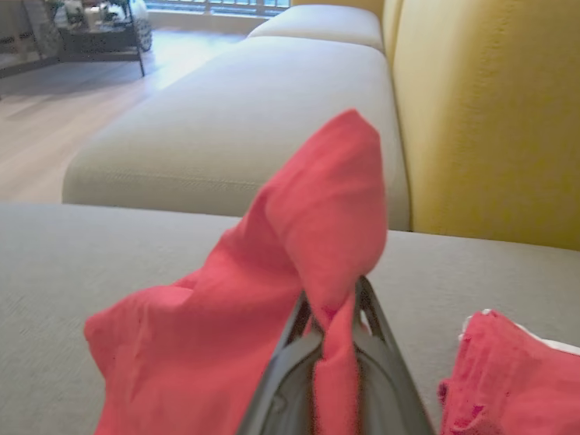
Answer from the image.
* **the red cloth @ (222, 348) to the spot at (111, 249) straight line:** 29.8 centimetres.
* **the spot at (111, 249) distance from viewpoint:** 38.6 centimetres.
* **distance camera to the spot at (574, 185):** 45.8 centimetres.
